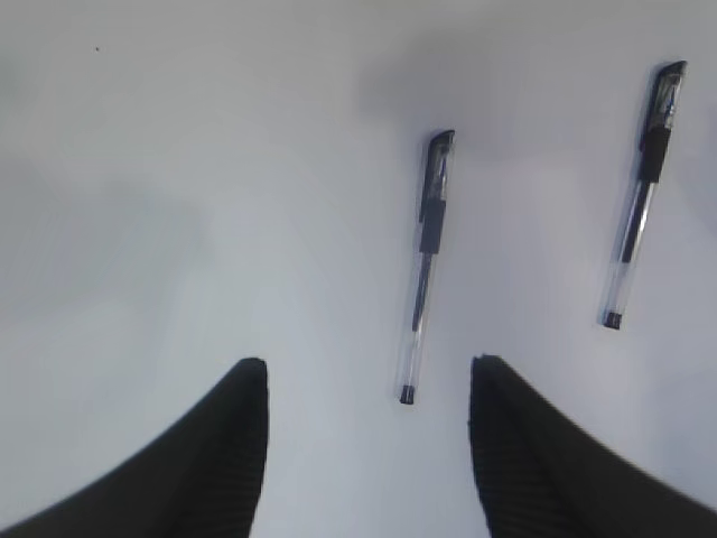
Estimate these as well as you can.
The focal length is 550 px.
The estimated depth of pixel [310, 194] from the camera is 302 millimeters.
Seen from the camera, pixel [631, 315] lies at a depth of 307 millimeters.
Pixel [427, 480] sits 303 millimeters from the camera.
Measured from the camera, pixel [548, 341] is 306 millimeters away.
